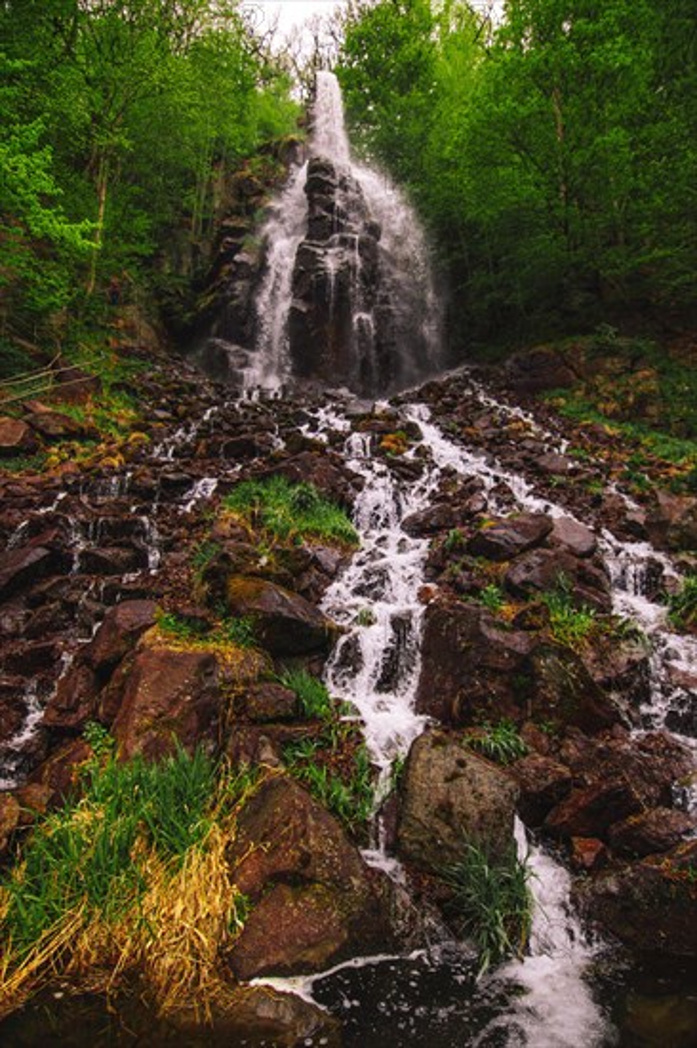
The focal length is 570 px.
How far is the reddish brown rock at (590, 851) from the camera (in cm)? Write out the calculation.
Edge pixels: (570, 854), (606, 854)
Real size ≈ 28.8 cm
Apparent size = 606 - 570 = 36 px
Distance = focal length × real size / apparent size = 570 × 28.8 / 36 = 456.0 cm
